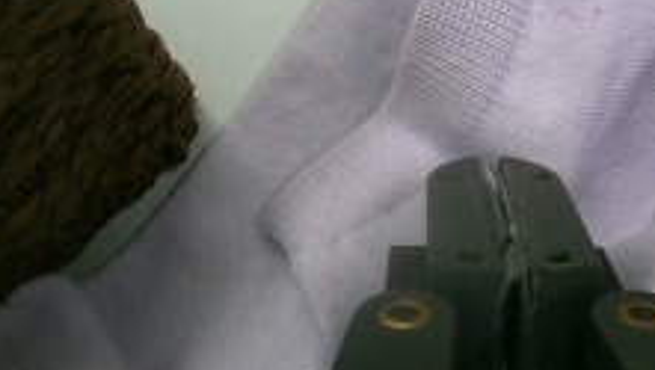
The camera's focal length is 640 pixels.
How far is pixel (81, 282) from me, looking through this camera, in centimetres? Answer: 12.0 cm
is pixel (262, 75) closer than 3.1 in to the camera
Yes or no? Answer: no
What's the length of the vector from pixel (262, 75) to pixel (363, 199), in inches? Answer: 1.5 in
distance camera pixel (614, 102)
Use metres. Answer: 0.094 m
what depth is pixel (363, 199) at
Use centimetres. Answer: 9.9 cm
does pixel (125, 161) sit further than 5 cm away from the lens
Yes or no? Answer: yes
